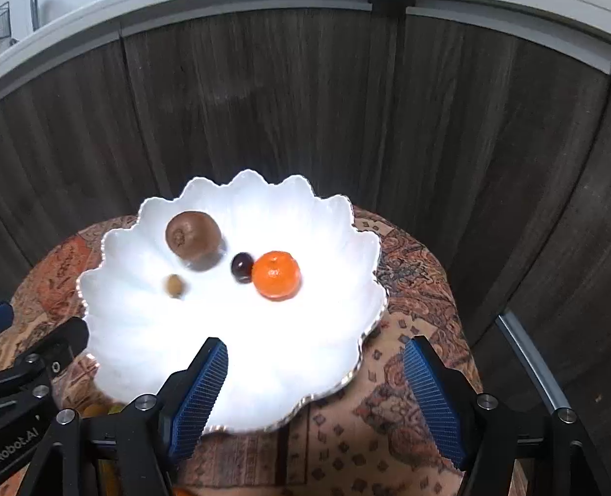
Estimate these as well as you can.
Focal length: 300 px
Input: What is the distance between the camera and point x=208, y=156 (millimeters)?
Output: 496 millimeters
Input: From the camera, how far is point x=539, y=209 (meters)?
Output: 0.248 meters
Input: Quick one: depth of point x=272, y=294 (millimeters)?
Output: 281 millimeters
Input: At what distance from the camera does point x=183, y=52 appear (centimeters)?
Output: 36.0 centimeters
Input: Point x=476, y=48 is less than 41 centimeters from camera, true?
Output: Yes
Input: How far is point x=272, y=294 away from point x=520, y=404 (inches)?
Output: 14.7 inches
